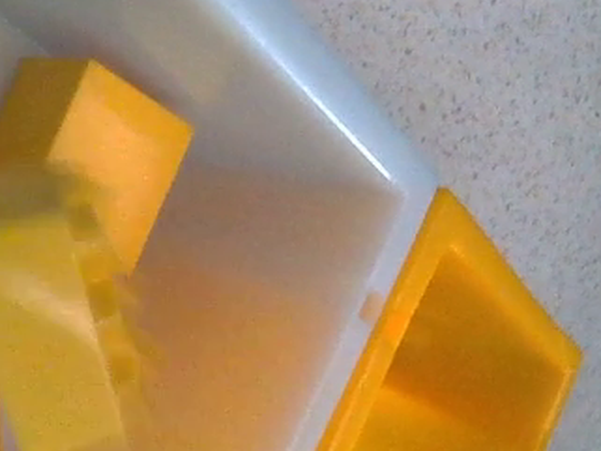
**Question:** Figure out whether the spot at pixel (469, 304) or the spot at pixel (225, 407) is nearer the camera.
**Answer:** the spot at pixel (225, 407)

**Question:** Figure out whether the white bin located at (266, 55) or the yellow-orange bin located at (472, 392) is nearer the camera.
**Answer:** the white bin

**Question:** Figure out whether the spot at pixel (530, 98) or the yellow brick located at (45, 332) is nearer the camera.
**Answer:** the yellow brick located at (45, 332)

**Question:** Figure out whether the spot at pixel (469, 38) or the spot at pixel (135, 367) is nearer the camera.
**Answer:** the spot at pixel (135, 367)

